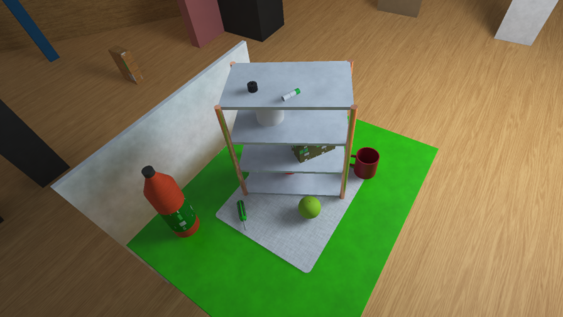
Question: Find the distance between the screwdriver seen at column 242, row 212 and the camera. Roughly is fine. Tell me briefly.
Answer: Close to 994 millimeters.

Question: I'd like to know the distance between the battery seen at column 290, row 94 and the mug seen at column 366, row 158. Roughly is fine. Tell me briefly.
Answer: Roughly 476 millimeters in a straight line.

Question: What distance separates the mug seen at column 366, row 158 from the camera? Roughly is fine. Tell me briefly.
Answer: 1086 millimeters, roughly.

